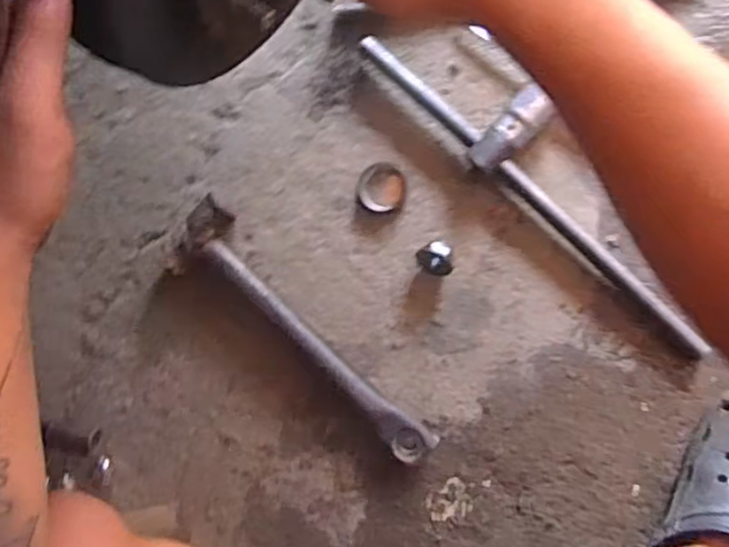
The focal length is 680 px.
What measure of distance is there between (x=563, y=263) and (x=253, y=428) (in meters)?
0.365

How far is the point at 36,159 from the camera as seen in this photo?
0.274 m

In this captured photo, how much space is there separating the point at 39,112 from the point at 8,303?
8.3cm

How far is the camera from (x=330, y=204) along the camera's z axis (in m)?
0.726

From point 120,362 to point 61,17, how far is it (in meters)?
0.527

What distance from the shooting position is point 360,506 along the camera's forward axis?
0.708 metres

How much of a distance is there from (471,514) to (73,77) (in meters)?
0.624

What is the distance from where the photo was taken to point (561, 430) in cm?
69.2

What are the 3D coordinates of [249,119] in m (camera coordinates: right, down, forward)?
(-0.125, -0.166, 0.740)

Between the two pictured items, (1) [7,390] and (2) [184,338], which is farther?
(2) [184,338]

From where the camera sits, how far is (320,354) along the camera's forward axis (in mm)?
692

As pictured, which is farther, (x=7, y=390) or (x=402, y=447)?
(x=402, y=447)

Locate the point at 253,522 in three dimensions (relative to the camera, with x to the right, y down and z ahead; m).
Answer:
(-0.117, 0.261, 0.718)

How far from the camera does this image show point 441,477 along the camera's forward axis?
69.7cm

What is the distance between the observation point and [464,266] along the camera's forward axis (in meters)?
0.700

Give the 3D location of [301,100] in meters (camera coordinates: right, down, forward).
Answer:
(-0.068, -0.185, 0.734)

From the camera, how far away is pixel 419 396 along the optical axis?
70.4 cm

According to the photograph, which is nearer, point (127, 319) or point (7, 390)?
point (7, 390)

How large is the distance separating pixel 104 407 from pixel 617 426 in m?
0.540

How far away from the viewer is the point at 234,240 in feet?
2.395

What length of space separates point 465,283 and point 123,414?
389 mm
